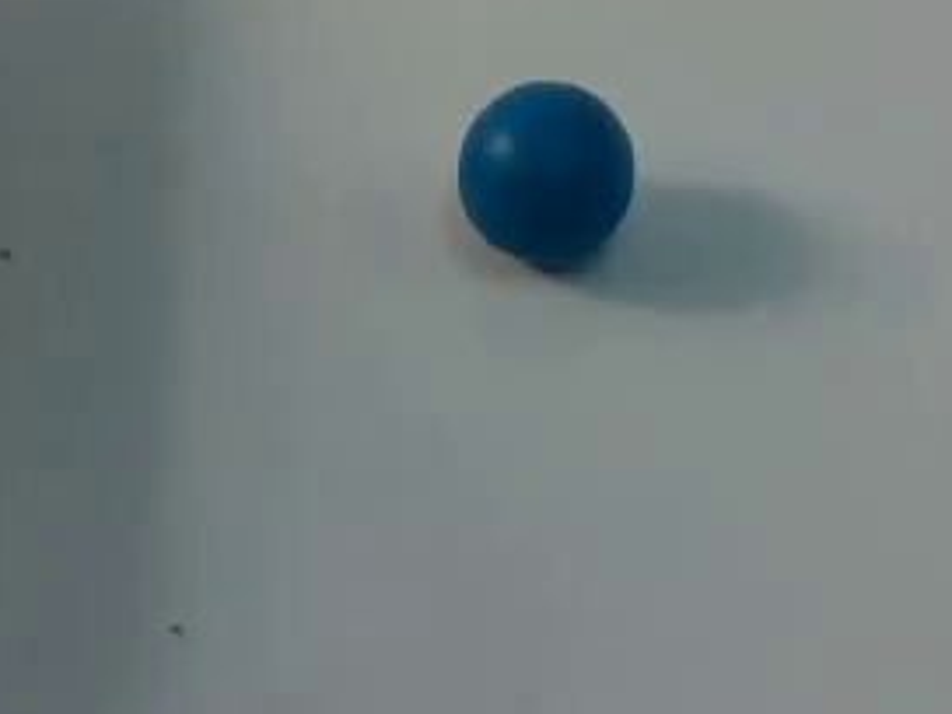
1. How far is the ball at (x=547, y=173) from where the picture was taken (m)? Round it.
~0.49 meters
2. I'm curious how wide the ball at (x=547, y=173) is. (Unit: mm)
~42 millimeters
